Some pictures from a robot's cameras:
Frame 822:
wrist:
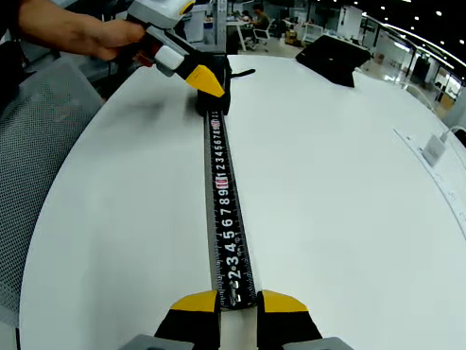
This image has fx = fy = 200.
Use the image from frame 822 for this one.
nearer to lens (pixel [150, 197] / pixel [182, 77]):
pixel [150, 197]
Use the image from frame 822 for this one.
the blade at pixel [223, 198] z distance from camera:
6.5 in
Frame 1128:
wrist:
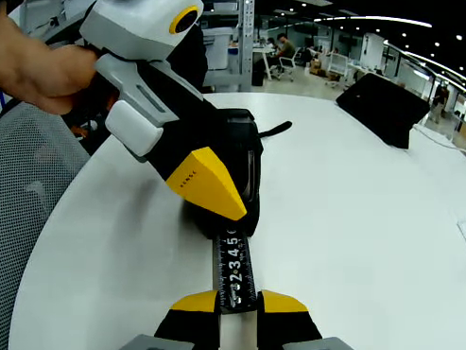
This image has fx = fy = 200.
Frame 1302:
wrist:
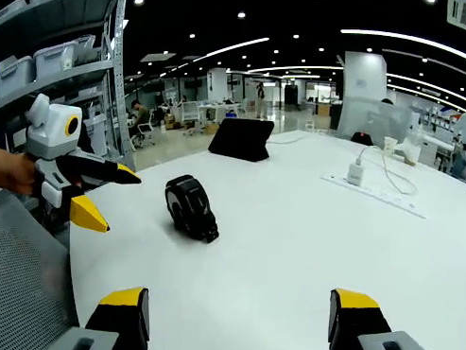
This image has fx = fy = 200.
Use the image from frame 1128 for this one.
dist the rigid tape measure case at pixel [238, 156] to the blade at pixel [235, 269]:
2.9 in
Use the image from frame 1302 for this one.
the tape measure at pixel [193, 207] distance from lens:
11.1 in
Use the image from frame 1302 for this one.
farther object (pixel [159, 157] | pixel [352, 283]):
pixel [159, 157]
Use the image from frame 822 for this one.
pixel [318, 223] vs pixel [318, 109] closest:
pixel [318, 223]
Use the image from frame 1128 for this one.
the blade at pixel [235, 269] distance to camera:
4.5 in
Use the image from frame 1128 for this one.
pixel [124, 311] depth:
4.1 in
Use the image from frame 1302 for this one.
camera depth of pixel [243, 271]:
9.2 in
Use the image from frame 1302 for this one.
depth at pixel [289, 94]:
201.4 in
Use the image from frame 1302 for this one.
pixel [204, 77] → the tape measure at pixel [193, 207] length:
238.8 in
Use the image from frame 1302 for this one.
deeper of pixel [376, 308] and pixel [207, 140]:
pixel [207, 140]
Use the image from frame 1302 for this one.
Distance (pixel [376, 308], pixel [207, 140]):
162.6 in
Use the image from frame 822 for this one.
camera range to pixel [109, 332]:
3.5 in
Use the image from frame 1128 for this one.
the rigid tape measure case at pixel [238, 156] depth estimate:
5.2 in
